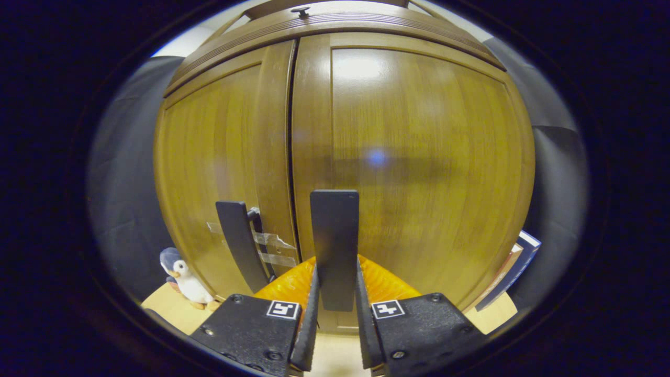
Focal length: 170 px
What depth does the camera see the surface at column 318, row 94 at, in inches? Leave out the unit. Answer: 4.6
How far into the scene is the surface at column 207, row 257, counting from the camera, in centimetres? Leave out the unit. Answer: 18.7
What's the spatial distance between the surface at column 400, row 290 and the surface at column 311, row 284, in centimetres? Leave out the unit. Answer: 5.7
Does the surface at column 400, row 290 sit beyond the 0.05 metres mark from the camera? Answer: yes
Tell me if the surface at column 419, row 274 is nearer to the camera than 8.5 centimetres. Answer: no
